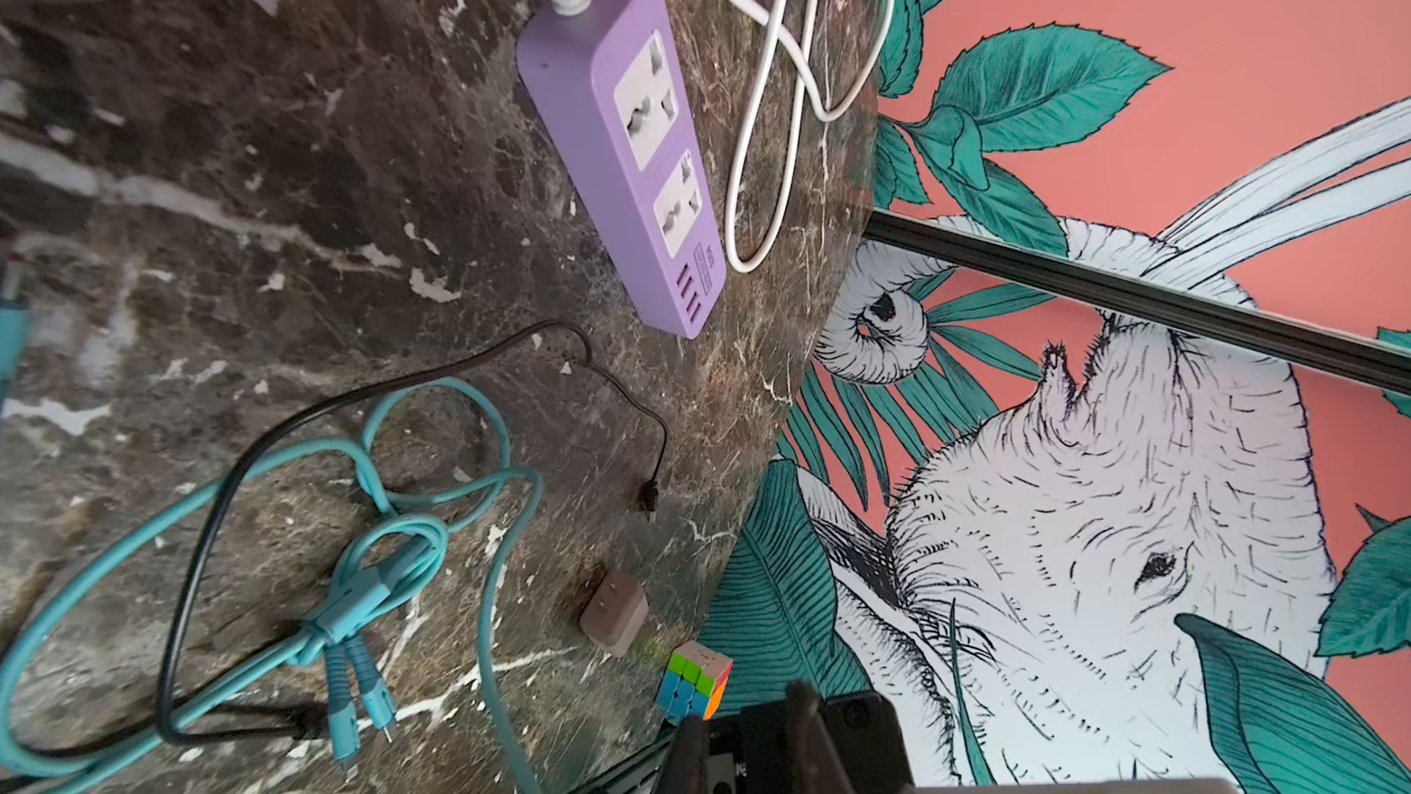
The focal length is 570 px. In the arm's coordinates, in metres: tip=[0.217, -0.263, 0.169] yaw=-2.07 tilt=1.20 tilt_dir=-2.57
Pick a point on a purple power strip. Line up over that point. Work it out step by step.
Purple power strip: pixel (598, 64)
Spot straight below the gripper: (153, 424)
Error right in the image ≈ 0.145 m
Error up in the image ≈ 0.024 m
Image right, in the arm's axes = (cos(yaw), sin(yaw)) = (cos(-2.07), sin(-2.07)) = (-0.479, -0.878)
Image up, in the arm's axes = (-sin(yaw), cos(yaw)) = (0.878, -0.479)
Move = error right * image right + error up * image up = 0.145 * (-0.479, -0.878) + 0.024 * (0.878, -0.479) = (-0.048, -0.139) m
Goal = tip + move = (0.217, -0.263) + (-0.048, -0.139) = (0.169, -0.402) m
Distance to move = sqrt((-0.048)^2 + (-0.139)^2) = 0.147 m
Lined up already (within 0.02 m)? 0.147 >= 0.02, so no
